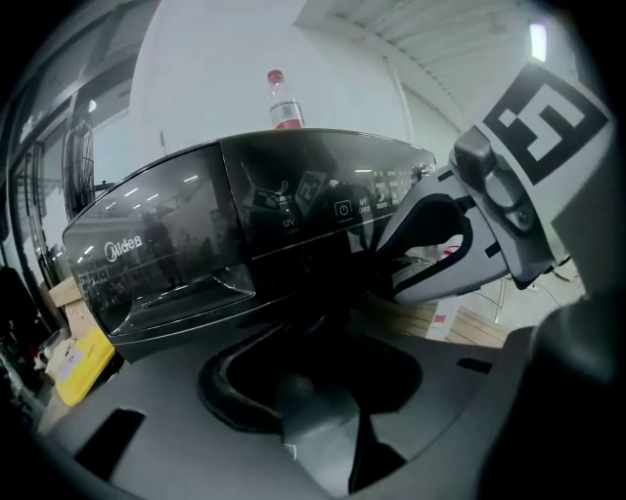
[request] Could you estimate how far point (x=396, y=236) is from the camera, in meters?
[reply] 0.136 meters.
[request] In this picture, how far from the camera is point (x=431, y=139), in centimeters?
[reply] 150.3 centimeters.
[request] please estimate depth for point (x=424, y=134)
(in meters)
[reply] 1.411 meters.
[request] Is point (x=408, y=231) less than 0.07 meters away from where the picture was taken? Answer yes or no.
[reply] No.
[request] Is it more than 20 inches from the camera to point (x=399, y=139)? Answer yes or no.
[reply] Yes.
